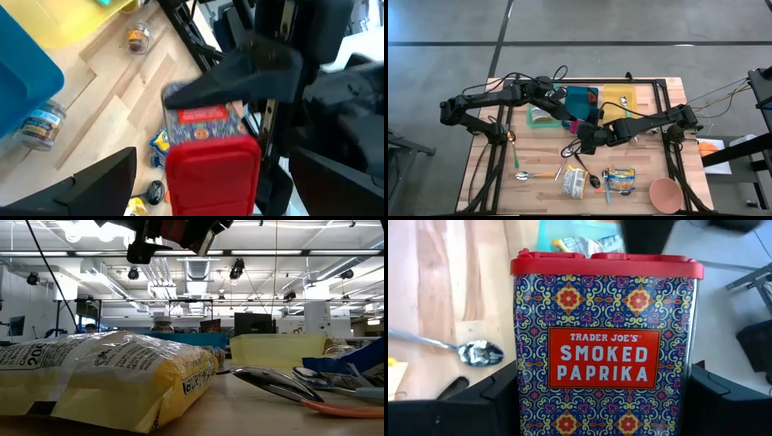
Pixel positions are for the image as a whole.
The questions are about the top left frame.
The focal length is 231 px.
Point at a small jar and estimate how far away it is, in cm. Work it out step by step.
Pixel: (36, 124)
Edges: (28, 147), (57, 103)
Apparent size = √((57 - 28)² + (147 - 103)²) = 53 px
Physical size ≈ 6.0 cm
Distance = focal length · physical size / apparent size = 231 · 6.0 / 53 = 26.2 cm
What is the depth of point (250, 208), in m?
0.131
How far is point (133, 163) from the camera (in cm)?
10.1
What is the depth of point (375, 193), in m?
0.063
